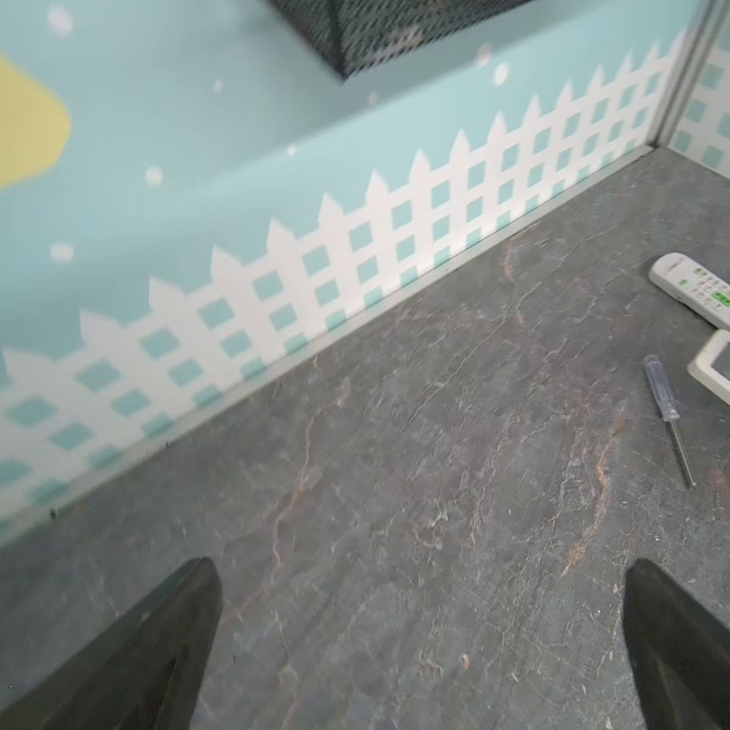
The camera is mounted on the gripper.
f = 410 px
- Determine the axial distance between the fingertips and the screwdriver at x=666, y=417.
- 0.296 meters.
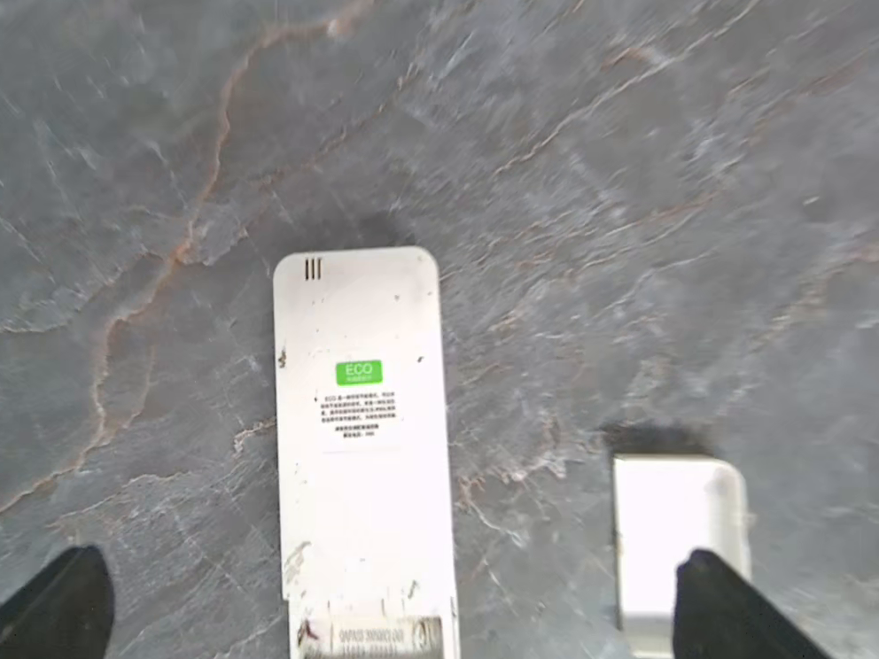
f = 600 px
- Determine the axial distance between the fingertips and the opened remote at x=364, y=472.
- 0.078 meters.
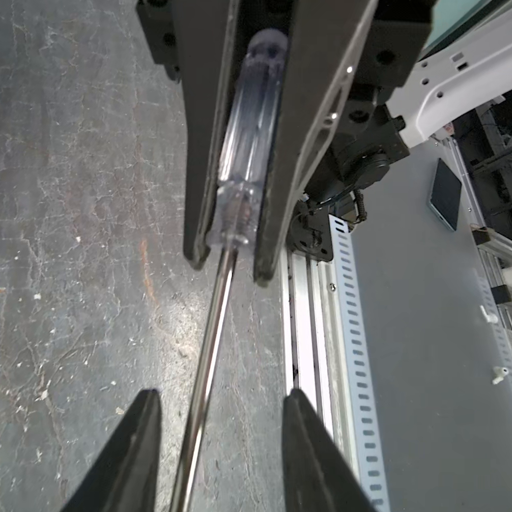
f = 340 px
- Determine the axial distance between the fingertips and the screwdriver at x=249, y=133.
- 0.038 meters.
